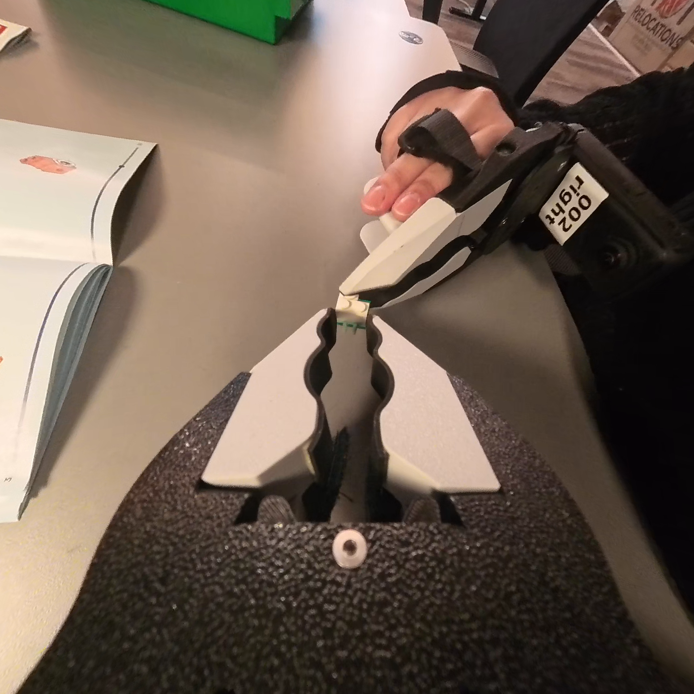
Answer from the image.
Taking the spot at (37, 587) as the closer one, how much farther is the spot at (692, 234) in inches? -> About 1.5 inches
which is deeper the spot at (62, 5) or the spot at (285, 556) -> The spot at (62, 5)
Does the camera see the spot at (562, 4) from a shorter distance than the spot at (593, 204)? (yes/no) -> No
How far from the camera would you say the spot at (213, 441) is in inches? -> About 2.9 inches
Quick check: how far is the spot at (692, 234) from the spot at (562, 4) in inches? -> About 30.8 inches
